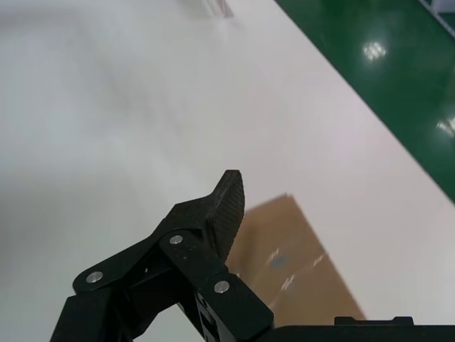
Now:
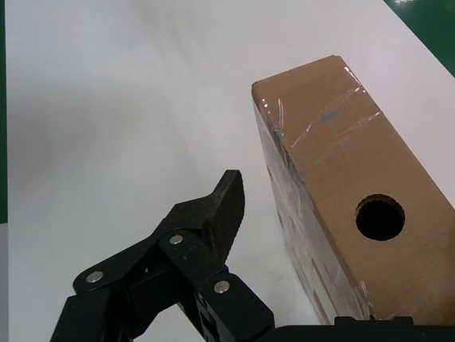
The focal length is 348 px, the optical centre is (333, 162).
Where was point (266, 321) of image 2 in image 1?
on the gripper
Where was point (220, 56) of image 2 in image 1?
[193, 139]
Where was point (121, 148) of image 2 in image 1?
[89, 237]
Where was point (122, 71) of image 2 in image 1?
[95, 156]
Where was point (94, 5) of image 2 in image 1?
[72, 89]
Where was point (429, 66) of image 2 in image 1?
[392, 147]
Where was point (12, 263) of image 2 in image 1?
out of view
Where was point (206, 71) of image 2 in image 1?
[179, 155]
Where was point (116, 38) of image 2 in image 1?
[91, 122]
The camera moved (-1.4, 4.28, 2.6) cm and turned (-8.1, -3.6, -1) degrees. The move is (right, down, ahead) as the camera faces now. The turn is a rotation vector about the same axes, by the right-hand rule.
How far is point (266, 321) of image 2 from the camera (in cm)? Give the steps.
Same point in image 1: it moves with the camera, so can't triangulate
Estimated depth ≈ 7.2 cm
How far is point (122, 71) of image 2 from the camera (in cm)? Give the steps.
Same point in image 1: (95, 156)
Lens distortion: small
With the camera's turn undone = (95, 156) rotated by (8.1, 3.6, 1) degrees = (124, 104)
Parallax in y = 104 - 71 = 33 px
Pixels from centre = 104 - 162 = -58 px
Depth = (focal length · move down - pixels from centre · move ahead) / parallax = (348 · 4.28 - (-58) · 2.6) / 33 = (1489.44 - (-150.8)) / 33 = 1640.24 / 33 = 49.7 cm
